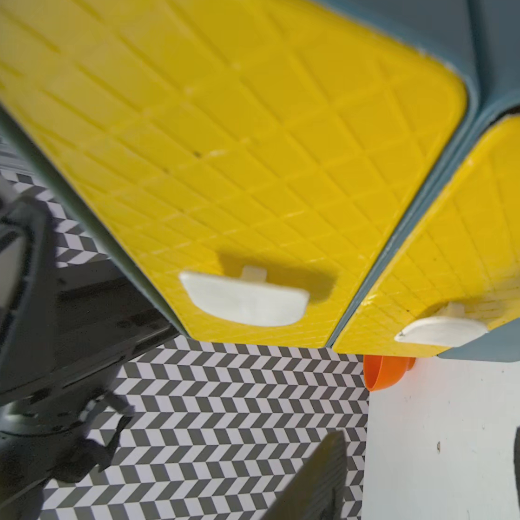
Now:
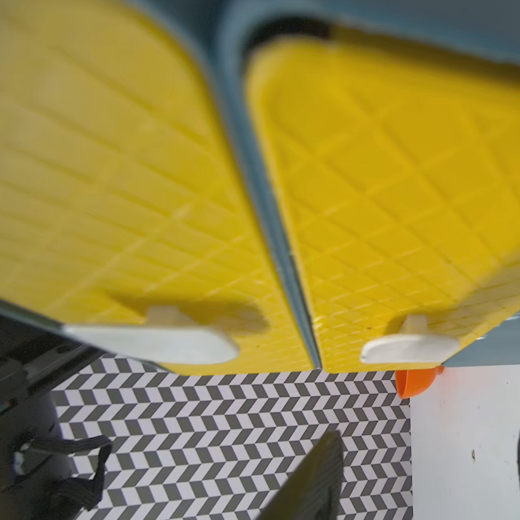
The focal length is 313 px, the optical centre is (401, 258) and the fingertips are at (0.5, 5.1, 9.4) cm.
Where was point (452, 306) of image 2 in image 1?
[489, 299]
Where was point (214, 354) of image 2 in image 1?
[283, 316]
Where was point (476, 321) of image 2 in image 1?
[497, 315]
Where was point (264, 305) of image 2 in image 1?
[344, 277]
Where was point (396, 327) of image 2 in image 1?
[432, 312]
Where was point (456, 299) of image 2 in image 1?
[496, 293]
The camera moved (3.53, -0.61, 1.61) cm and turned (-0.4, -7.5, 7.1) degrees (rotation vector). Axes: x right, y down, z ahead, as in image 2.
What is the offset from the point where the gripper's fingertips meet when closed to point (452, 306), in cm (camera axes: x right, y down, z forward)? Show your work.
Match in image 1: (489, 299)
Lens distortion: small
With the camera's turn undone = (489, 299) rotated by (0.4, 7.5, -7.1) degrees = (540, 284)
Disparity in x = 540 - 452 = 88 px
Pixels from centre = 540 - 401 = 139 px
Depth = (focal length * move right - pixels from centre * move ahead) / disparity = (313 * 3.53 - 139 * 1.61) / 88 = (1104.89 - 223.79) / 88 = 881.1 / 88 = 10.0 cm
Right of the camera = (x - centre x) * depth / focal length = (452 - 401) * 10.0 / 313 = 1.6 cm
Down from the camera = (y - centre y) * depth / focal length = (306 - 258) * 10.0 / 313 = 1.5 cm
From the fingertips = (right, down, depth) - fingertips = (1.6, 1.5, 10.0) - (0.5, 5.1, 9.4) = (1.1, -3.6, 0.6) cm
Between the fingers? no
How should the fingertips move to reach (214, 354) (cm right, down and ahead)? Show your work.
Match in image 1: (283, 316)
Lens distortion: small
With the camera's turn undone = (283, 316) rotated by (0.4, 7.5, -7.1) degrees = (335, 323)
Disparity in x = 335 - 214 = 121 px
Pixels from centre = 335 - 401 = -66 px
Depth = (focal length * move right - pixels from centre * move ahead) / disparity = (313 * 3.53 - (-66) * 1.61) / 121 = (1104.89 - (-106.26)) / 121 = 1211.15 / 121 = 10.0 cm
Right of the camera: about -6.0 cm
Down from the camera: about 2.9 cm
From the fingertips = (right, down, depth) - fingertips = (-6.0, 2.9, 10.0) - (0.5, 5.1, 9.4) = (-6.5, -2.2, 0.6) cm
Between the fingers? no
